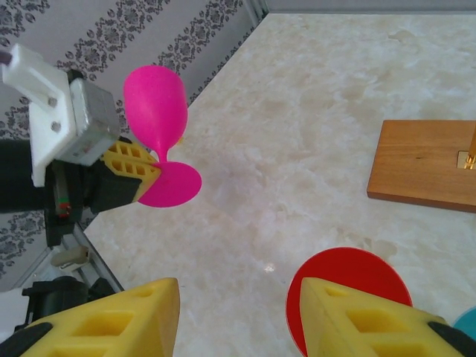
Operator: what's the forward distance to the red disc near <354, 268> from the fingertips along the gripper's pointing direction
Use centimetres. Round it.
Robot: 10 centimetres.
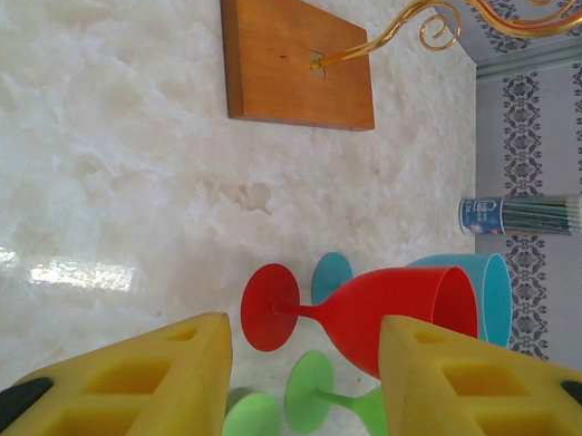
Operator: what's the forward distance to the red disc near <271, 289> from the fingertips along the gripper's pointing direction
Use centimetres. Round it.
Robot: 23 centimetres.
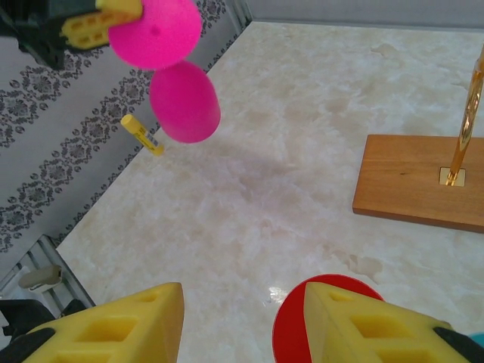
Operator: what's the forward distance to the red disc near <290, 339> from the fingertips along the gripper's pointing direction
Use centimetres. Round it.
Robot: 7 centimetres.
